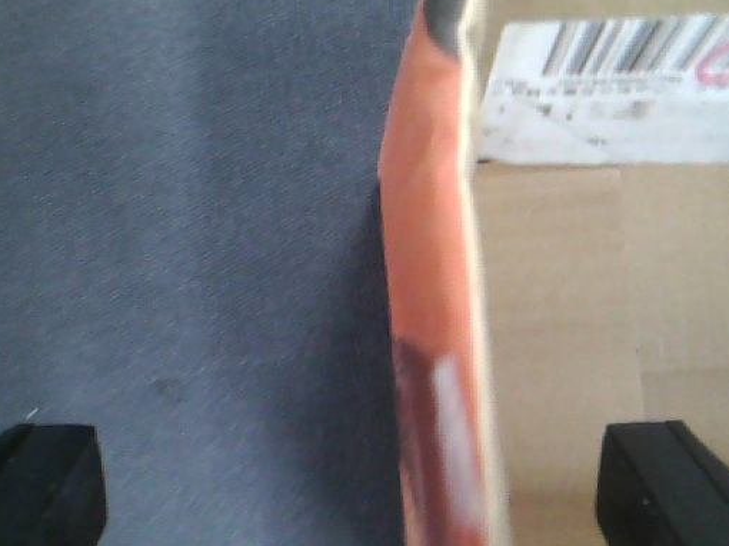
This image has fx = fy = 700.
Camera-to-upright box wall seen at (442,355) range?
1: 2.0 in 2: 4.3 in
2: 4.3 in
the depth at the barcode label seen at (648,83)?
1: 11.2 in 2: 3.2 in 3: 6.0 in 4: 20.8 in
3: 6.0 in
camera to the surface at (643,147) distance pls
1: 13.8 in 2: 3.3 in 3: 8.6 in 4: 5.4 in
3: 8.6 in
Tell me the distance from the viewpoint to the surface at (679,62).
1: 5.6 in 2: 8.5 in
1: 5.6 in
please estimate depth for the surface at (419,330)
1: 5.0 in 2: 9.3 in
1: 5.0 in
Is it the surface at (536,63) or the surface at (523,239) that's farther from the camera?
1: the surface at (536,63) 2: the surface at (523,239)
2: the surface at (523,239)
Can you measure the upright box wall seen at (442,355) to the surface at (523,239)?
1: 11.0 in 2: 5.8 in 3: 1.6 in 4: 3.1 in
2: 5.8 in
